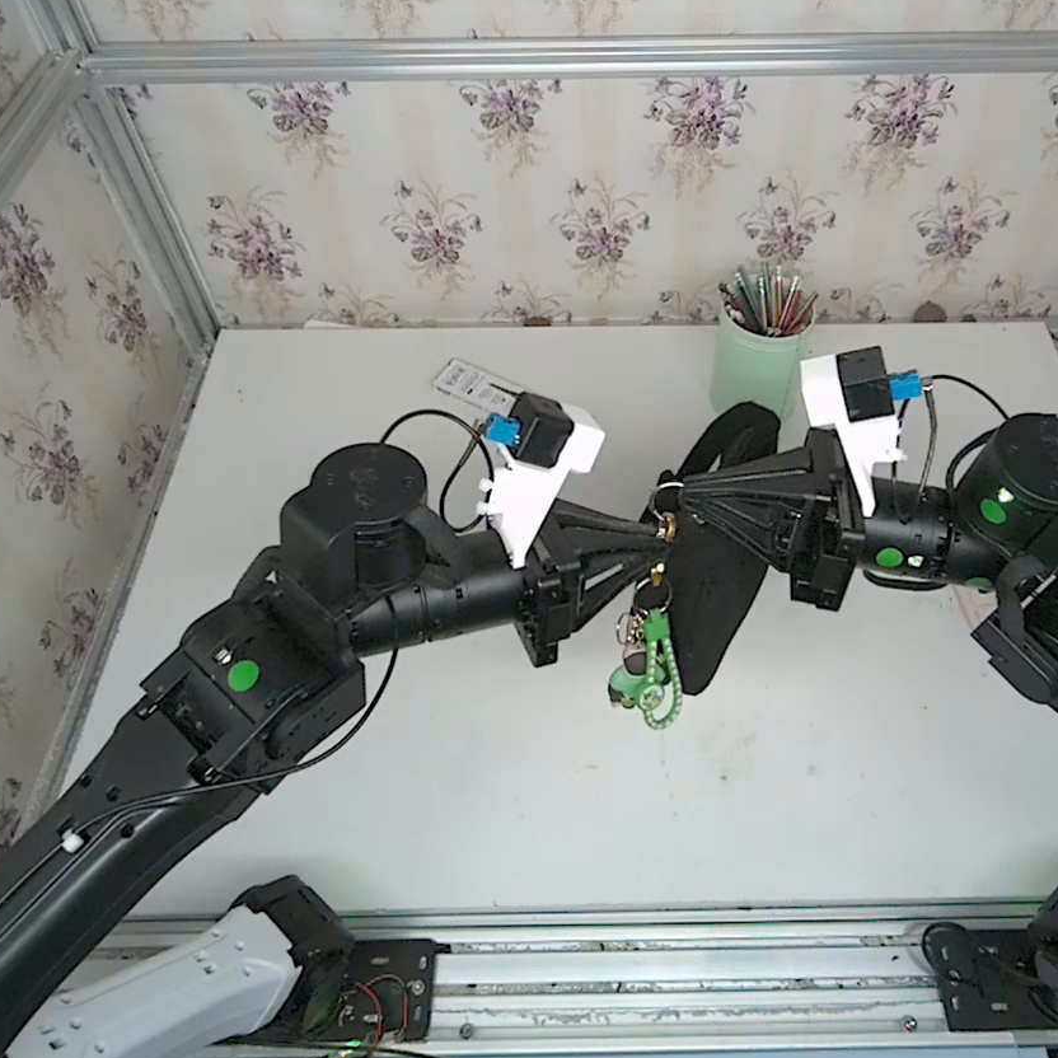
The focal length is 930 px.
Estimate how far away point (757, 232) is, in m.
1.184
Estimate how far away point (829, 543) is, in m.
0.561
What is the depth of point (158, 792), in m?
0.425
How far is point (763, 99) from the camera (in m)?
1.047
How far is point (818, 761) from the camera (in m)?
0.866
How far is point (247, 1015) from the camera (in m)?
0.603
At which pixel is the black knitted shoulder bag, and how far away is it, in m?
(710, 586), 0.557 m
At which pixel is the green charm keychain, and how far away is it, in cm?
(655, 693), 62.7 cm
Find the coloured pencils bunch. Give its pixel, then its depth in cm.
(772, 303), 107.3 cm
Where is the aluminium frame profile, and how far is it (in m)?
(977, 45), 0.964 m
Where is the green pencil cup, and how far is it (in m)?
(744, 361), 1.055 m
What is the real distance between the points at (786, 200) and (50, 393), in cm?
84.8
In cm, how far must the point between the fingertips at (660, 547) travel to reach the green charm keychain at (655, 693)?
11.0
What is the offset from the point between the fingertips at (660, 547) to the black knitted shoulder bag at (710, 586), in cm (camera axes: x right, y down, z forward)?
2.8, 1.9, -3.4
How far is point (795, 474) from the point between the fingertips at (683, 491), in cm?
6.9
